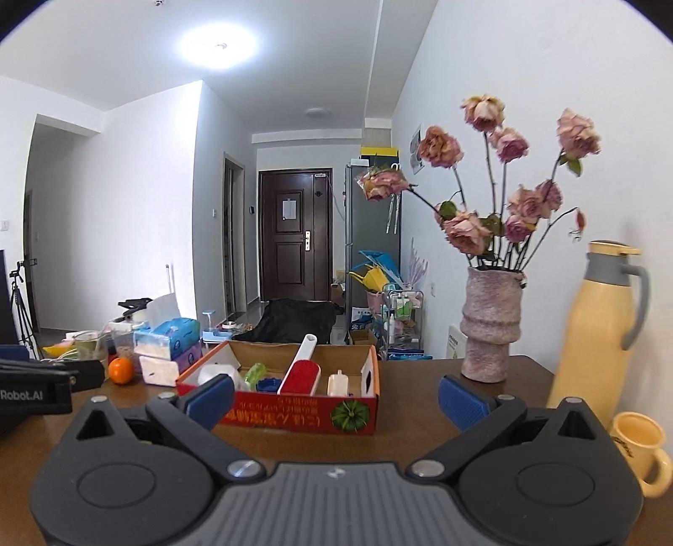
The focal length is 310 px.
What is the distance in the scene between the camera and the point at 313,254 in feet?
15.88

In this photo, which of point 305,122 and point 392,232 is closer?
point 392,232

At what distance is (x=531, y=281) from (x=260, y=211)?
14.801 feet

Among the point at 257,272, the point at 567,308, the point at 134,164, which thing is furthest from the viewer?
the point at 257,272

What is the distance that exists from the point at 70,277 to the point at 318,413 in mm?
3939

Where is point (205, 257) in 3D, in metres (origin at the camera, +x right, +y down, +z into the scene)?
(-1.369, -0.472, 3.012)

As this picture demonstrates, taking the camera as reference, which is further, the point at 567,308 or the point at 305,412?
the point at 567,308

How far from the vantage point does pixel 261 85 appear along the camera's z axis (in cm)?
265.1

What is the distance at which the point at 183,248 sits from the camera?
2649 millimetres

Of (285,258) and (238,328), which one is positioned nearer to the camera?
(238,328)

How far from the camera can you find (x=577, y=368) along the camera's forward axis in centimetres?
38.2

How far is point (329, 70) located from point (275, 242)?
2873 millimetres

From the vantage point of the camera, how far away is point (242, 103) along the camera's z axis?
306.4 cm

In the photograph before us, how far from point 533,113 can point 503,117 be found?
0.48 metres

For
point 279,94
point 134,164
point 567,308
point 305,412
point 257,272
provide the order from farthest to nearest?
point 257,272 > point 279,94 > point 134,164 > point 567,308 > point 305,412

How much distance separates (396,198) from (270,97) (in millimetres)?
1898

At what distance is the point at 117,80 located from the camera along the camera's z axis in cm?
184.0

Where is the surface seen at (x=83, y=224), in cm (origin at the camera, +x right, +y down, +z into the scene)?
(-289.0, -88.9, 257.8)

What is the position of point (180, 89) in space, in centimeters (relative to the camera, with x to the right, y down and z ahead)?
(-160.3, -217.3, 231.4)

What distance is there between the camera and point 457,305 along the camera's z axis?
5.006 feet

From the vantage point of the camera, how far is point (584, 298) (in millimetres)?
381

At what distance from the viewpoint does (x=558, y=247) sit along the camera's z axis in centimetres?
69.1

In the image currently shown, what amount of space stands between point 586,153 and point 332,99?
139.75 inches
